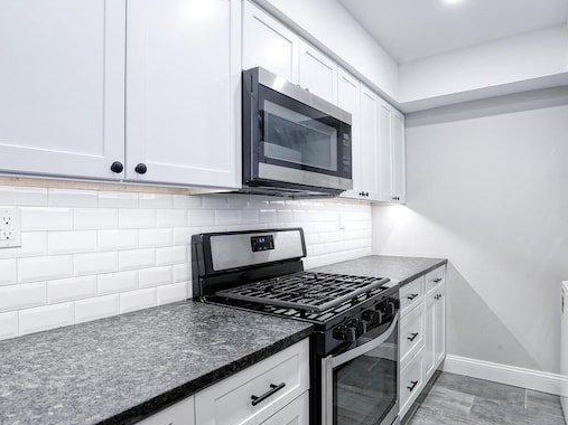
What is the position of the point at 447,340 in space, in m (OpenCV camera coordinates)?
(1.39, 1.09, 3.06)

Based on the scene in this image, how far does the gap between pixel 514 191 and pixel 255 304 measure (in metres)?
2.39

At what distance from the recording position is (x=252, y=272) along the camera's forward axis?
191cm

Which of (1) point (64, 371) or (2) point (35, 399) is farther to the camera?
(1) point (64, 371)

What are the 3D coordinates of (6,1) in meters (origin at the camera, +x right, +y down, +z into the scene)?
(-0.66, -0.50, 0.92)

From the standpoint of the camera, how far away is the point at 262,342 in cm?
108

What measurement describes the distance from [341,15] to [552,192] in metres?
2.01

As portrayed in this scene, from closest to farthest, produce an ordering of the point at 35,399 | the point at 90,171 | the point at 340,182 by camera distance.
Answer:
the point at 35,399 < the point at 90,171 < the point at 340,182

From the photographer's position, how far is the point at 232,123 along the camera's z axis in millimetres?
1512

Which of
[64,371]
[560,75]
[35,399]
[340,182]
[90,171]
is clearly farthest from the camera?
[560,75]

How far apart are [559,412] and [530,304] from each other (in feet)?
2.41

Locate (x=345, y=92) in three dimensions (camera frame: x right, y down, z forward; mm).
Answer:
(394, -761, 2356)

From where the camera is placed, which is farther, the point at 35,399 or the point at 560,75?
the point at 560,75

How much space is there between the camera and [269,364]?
1.07 metres

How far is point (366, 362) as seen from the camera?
1555mm

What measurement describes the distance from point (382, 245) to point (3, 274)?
2855 mm

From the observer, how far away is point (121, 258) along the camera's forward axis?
4.73ft

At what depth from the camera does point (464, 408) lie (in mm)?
2430

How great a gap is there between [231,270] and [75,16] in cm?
114

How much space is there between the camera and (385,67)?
2.84 m

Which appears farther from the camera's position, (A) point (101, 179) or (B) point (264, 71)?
(B) point (264, 71)

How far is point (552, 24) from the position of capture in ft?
8.04

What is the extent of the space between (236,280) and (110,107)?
1.00 metres
